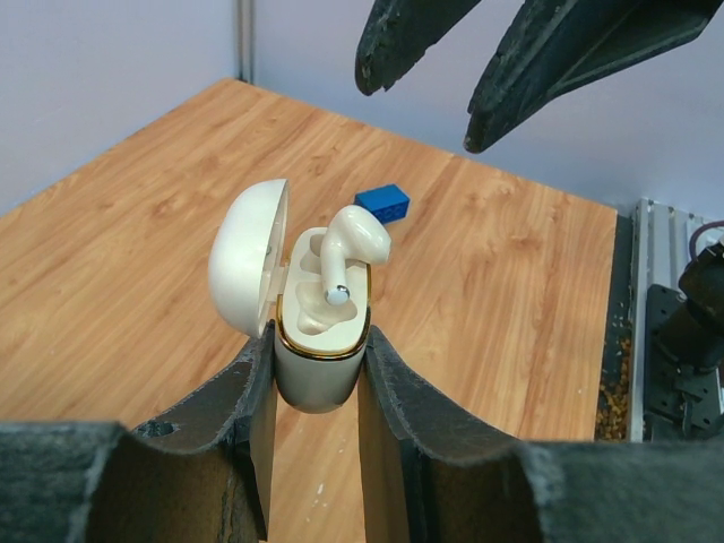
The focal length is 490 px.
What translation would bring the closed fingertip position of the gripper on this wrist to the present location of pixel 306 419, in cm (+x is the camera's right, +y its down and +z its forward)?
(-4.0, 11.8, 30.1)

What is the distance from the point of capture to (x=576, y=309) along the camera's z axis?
605 millimetres

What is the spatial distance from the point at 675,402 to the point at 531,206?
32.7 centimetres

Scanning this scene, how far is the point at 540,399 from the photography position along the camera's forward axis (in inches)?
19.95

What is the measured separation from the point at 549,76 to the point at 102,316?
505 mm

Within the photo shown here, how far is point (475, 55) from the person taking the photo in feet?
2.498

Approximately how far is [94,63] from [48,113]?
0.092 meters

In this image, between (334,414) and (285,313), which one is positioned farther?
(334,414)

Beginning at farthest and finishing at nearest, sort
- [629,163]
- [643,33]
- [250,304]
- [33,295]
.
1. [629,163]
2. [33,295]
3. [643,33]
4. [250,304]

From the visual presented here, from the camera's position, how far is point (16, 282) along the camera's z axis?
0.501m

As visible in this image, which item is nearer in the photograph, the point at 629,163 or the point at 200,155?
the point at 200,155

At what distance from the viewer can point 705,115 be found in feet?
2.301

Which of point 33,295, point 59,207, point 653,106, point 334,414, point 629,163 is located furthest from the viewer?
point 629,163

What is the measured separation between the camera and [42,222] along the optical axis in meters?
0.567

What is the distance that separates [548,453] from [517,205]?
74.5 centimetres

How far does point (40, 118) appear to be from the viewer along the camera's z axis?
1.858 feet

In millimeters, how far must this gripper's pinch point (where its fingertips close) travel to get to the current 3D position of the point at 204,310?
401

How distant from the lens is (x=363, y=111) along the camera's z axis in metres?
0.894

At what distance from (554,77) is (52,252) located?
590 mm

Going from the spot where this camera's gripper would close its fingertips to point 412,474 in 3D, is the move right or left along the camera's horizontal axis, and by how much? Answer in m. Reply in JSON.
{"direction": "right", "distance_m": 0.019}

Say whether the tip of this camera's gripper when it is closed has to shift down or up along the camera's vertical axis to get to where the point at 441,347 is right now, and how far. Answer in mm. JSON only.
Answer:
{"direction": "down", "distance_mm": 63}

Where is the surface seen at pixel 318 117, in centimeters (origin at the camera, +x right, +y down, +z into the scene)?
(-7.6, -26.5, 83.7)

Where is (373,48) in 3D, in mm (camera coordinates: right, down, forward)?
(2, -49, 108)

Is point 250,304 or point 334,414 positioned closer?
point 250,304

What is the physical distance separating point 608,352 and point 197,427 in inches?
23.35

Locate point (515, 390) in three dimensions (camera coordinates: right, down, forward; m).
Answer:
(0.155, 0.122, 0.509)

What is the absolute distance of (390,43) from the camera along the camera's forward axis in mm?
108
